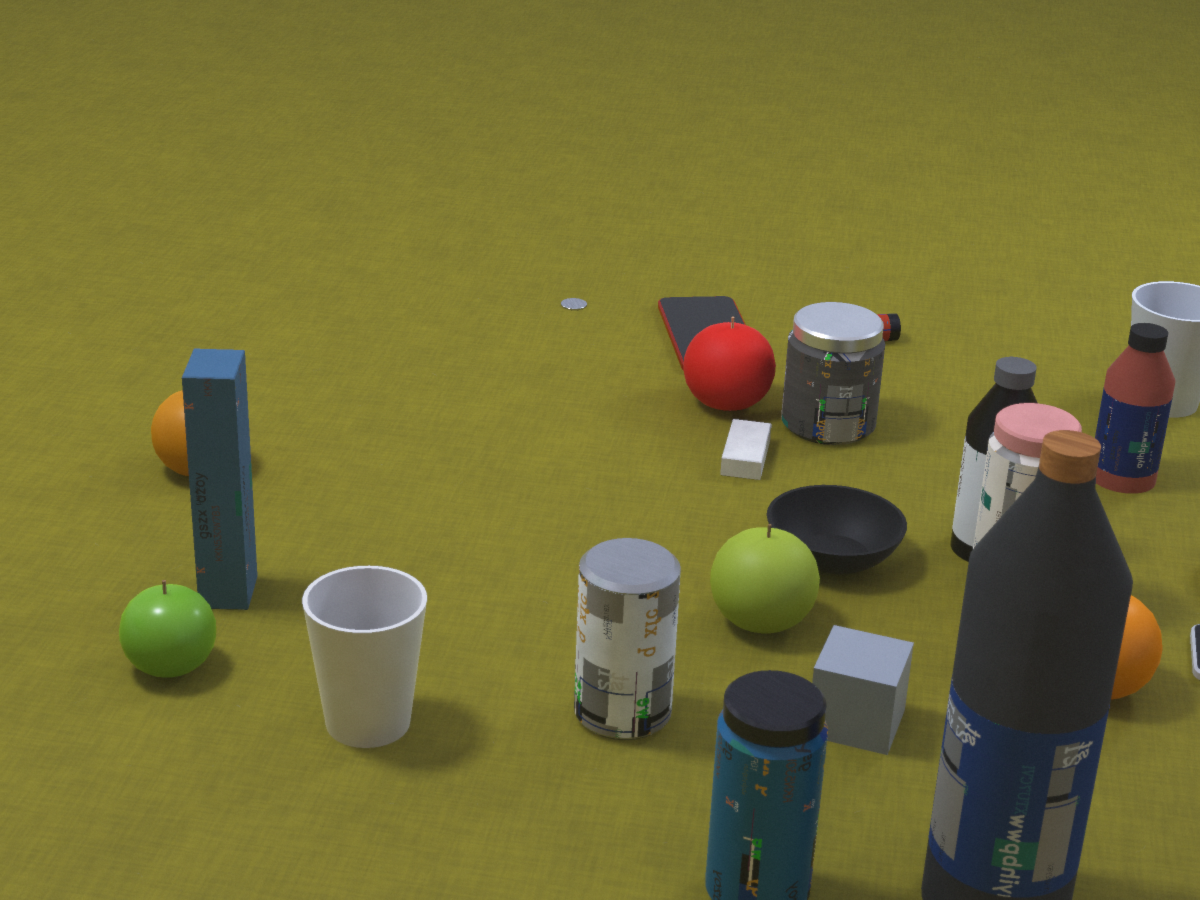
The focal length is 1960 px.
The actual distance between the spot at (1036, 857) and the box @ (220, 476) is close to sixty-two centimetres.
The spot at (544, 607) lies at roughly one hundred forty-five centimetres from the camera.
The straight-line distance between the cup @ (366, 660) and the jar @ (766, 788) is twenty-nine centimetres.
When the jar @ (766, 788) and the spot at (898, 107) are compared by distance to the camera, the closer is the jar @ (766, 788).
